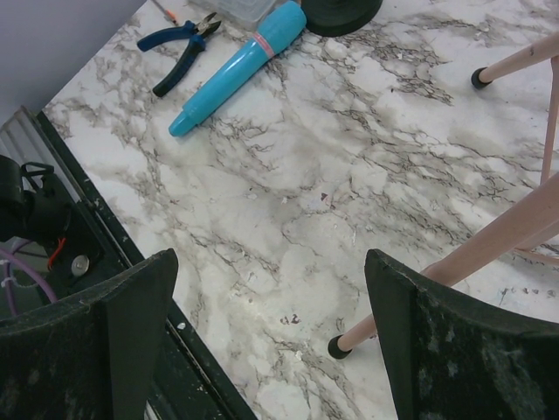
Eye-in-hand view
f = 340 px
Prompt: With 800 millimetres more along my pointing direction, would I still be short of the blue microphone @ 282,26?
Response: No

